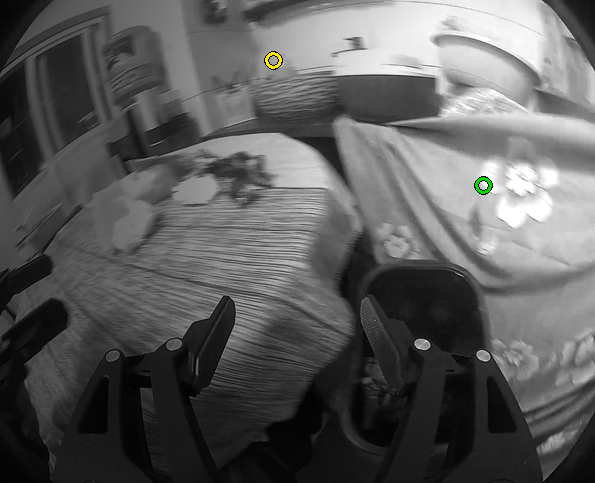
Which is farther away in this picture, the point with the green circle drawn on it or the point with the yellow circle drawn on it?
point with the yellow circle drawn on it
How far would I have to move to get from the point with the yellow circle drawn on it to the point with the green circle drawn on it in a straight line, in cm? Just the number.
104.6
